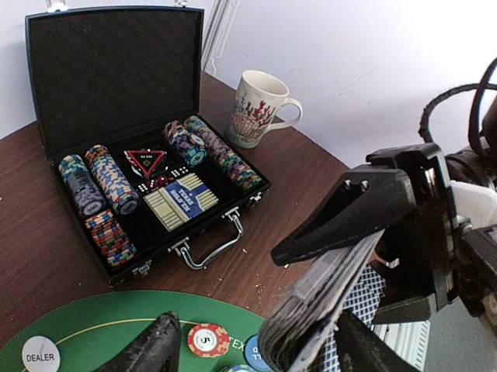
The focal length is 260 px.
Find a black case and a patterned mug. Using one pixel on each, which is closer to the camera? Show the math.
Black case: at (114, 71), depth ≈ 32.5 cm
Patterned mug: at (262, 93), depth ≈ 42.3 cm
Compare the depths: 32.5 < 42.3
Closer to the camera: black case
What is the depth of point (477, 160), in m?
0.129
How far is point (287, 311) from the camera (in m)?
0.086
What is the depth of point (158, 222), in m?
0.326
